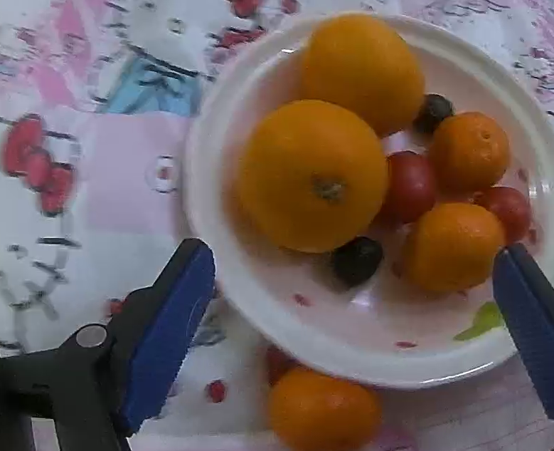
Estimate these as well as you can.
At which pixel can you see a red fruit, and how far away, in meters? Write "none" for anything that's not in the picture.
(279, 363), 0.182 metres

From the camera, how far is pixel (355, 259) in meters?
0.189 metres

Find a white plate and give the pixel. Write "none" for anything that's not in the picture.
(421, 363)

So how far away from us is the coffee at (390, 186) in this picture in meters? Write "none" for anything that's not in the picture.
none

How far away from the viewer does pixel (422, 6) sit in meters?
0.246 metres

